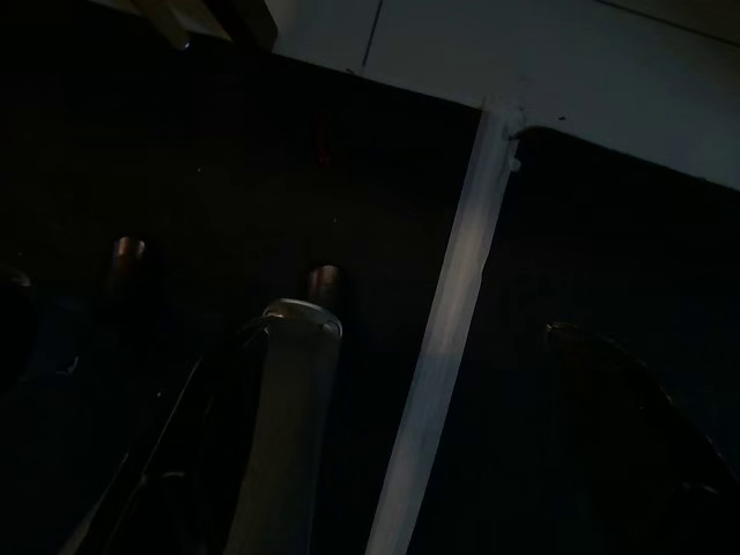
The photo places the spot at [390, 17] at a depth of 63 centimeters.
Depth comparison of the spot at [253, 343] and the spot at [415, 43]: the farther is the spot at [415, 43].
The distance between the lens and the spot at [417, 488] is 68 centimeters.
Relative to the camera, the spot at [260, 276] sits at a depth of 65 centimeters.
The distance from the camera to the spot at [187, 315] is 66 centimeters.
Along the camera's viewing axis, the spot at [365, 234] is 65 centimeters out.
